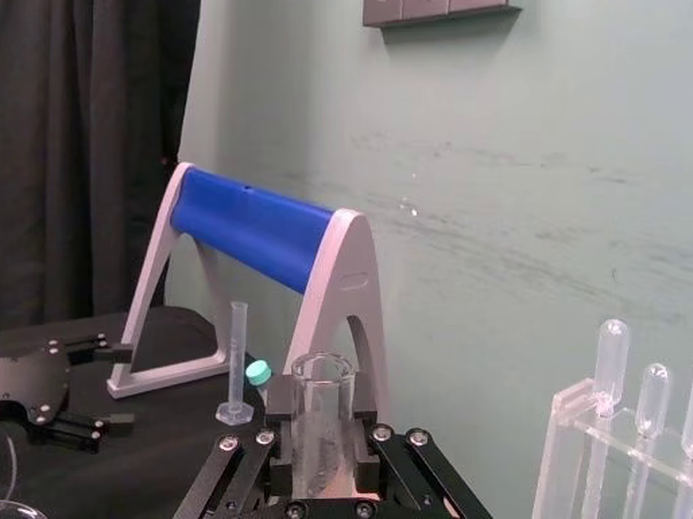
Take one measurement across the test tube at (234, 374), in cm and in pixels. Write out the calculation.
Real size ≈ 13.9 cm
Endpoints: (234, 302), (234, 425)
Size in the image = 425 - 302 = 123 px
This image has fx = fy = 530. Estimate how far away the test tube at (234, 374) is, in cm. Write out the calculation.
Depth = focal length * real size / size in the image = 530 * 13.9 / 123 = 59.9 cm
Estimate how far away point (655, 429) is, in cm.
29.6
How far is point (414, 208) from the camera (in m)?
0.836
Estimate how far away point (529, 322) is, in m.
0.687
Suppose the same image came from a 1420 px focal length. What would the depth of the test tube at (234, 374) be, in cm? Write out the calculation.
Depth = focal length * real size / size in the image = 1420 * 13.9 / 123 = 160.5 cm
